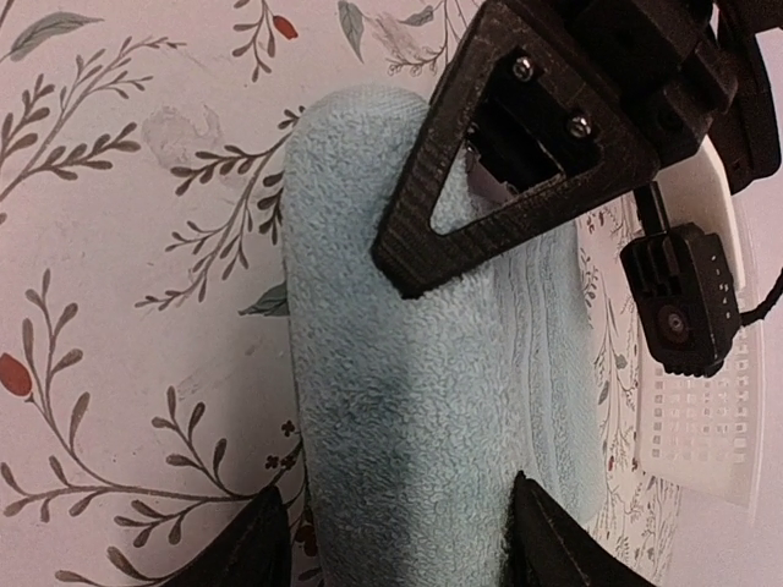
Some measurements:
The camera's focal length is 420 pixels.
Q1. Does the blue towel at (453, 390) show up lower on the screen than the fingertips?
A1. No.

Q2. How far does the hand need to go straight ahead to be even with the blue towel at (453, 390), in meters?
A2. 0.009 m or so.

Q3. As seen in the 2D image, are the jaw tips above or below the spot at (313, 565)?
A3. In the 2D image, the jaw tips are above the spot at (313, 565).

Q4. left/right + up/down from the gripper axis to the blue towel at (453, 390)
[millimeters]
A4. Shift 12 mm to the right and 29 mm up.

